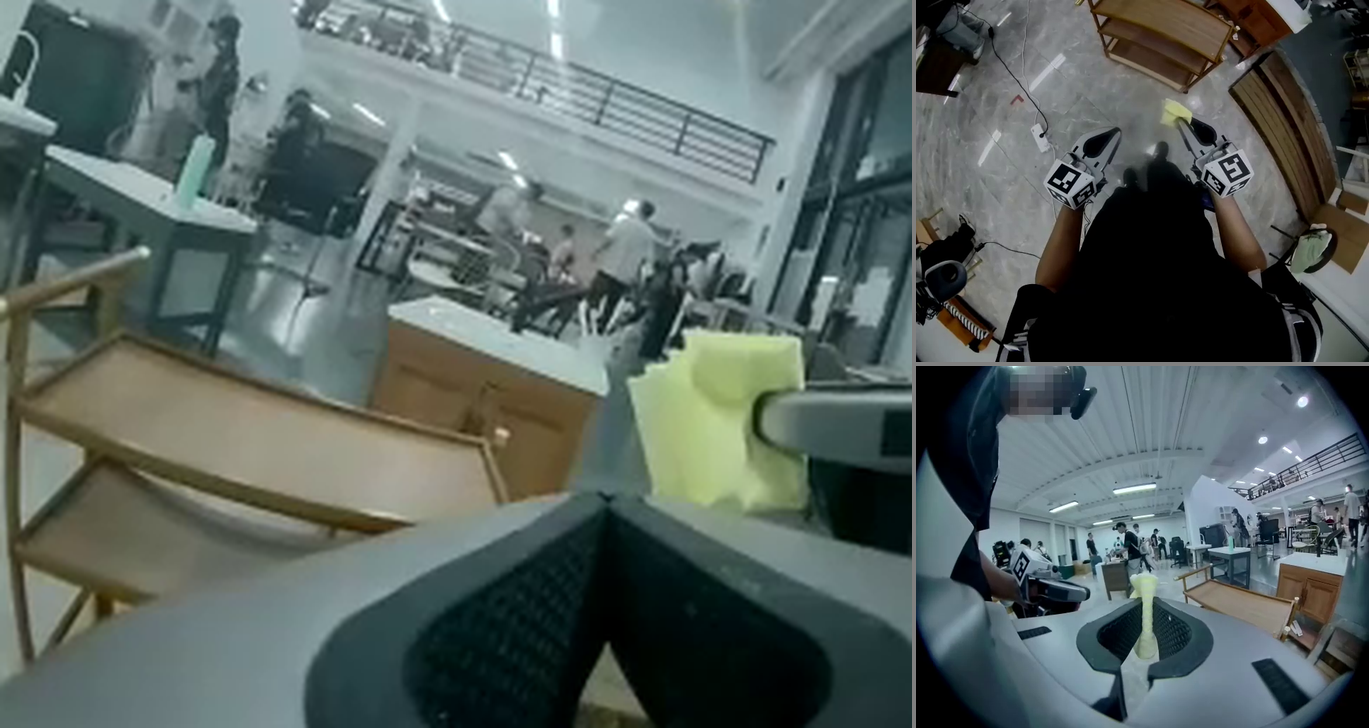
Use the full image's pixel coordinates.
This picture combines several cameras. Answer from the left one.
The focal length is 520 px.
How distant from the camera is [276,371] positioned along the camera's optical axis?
1991mm

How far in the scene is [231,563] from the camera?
0.834 m

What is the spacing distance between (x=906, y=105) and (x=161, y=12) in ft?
21.528

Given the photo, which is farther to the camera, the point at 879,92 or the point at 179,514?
the point at 879,92

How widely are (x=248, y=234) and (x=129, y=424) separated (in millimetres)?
1288

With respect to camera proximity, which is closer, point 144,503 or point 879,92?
point 144,503

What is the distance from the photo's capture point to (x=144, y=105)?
2.741 metres

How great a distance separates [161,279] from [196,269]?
0.171m

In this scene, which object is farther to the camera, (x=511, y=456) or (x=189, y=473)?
(x=511, y=456)

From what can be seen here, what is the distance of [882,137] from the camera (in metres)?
3.613

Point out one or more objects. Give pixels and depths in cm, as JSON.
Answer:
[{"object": "cloth", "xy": [715, 418], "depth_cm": 20.9}]

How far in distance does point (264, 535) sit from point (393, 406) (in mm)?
557

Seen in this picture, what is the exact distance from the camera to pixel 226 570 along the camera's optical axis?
32.07 inches

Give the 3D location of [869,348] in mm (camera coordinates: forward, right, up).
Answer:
(3332, 3195, -18)

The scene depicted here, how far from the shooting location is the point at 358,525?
2.111ft

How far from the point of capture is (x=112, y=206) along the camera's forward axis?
1.520 metres

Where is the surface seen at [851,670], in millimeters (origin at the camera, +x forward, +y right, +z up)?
(52, 46, -42)

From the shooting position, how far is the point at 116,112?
2.549 meters
